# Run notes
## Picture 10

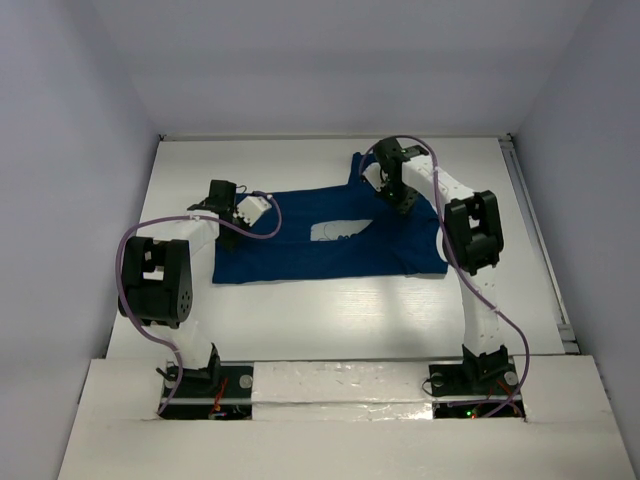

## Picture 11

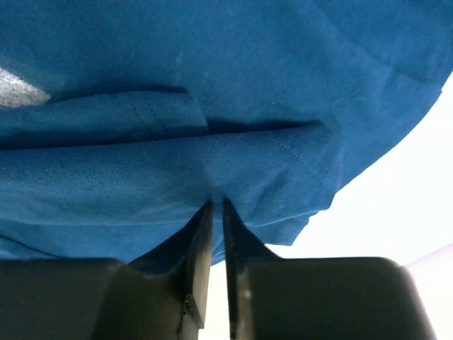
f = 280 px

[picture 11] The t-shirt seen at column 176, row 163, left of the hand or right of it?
left
